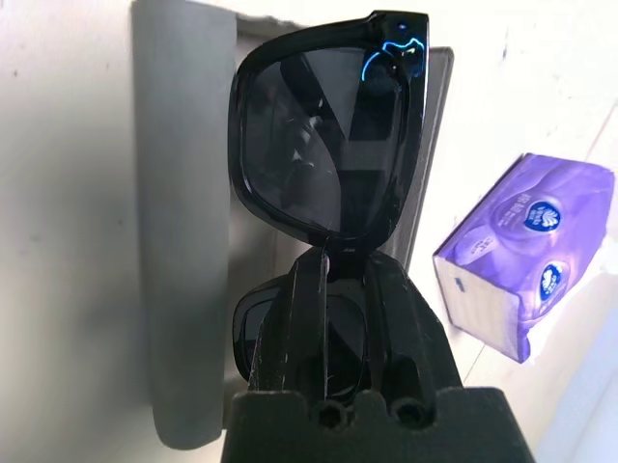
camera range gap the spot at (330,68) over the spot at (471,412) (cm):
4.2
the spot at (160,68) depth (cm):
10.3
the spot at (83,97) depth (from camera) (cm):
10.5
